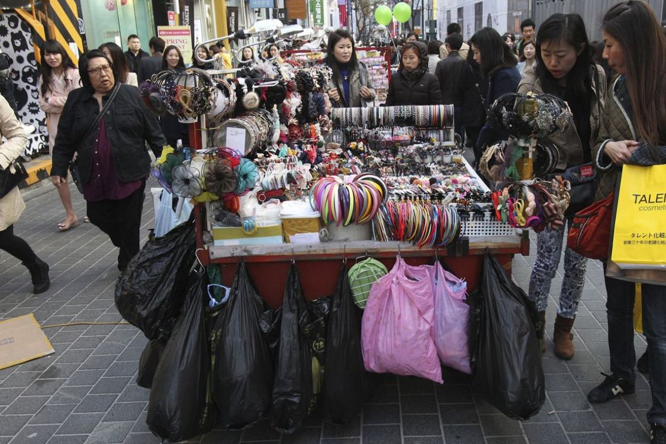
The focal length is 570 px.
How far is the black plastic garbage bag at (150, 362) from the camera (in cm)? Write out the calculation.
Opposite edges: (156, 341), (141, 387)
Actual span ≈ 24.3 cm
Span in the image = √((156 − 141)² + (387 − 341)²) = 48 px
Depth = focal length × actual span / span in the image = 570 × 24.3 / 48 = 288.6 cm
